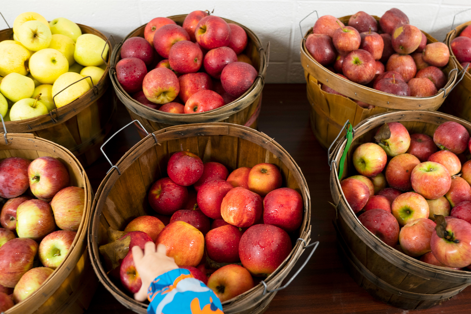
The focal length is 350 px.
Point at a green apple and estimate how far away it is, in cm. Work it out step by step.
Position in the image: (48, 65)
Endpoints: (29, 69), (68, 61)
Span in pixels = √((68 − 29)² + (69 − 61)²) = 40 px
Real span ≈ 8.6 cm
Distance from the camera = focal length × real span / span in pixels = 350 × 8.6 / 40 = 75.2 cm
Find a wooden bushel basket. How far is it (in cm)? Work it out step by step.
Position in the image: (220, 114)
Endpoints: (118, 97), (263, 86)
Span in pixels = √((263 − 118)² + (97 − 86)²) = 145 px
Real span ≈ 29.1 cm
Distance from the camera = focal length × real span / span in pixels = 350 × 29.1 / 145 = 70.2 cm
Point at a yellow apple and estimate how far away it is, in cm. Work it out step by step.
Position in the image: (27, 109)
Endpoints: (10, 112), (45, 106)
Span in pixels = √((45 − 10)² + (112 − 106)²) = 36 px
Real span ≈ 7.3 cm
Distance from the camera = focal length × real span / span in pixels = 350 × 7.3 / 36 = 71.0 cm
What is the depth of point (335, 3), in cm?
97.5
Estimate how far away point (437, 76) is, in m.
0.79
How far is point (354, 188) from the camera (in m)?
0.63
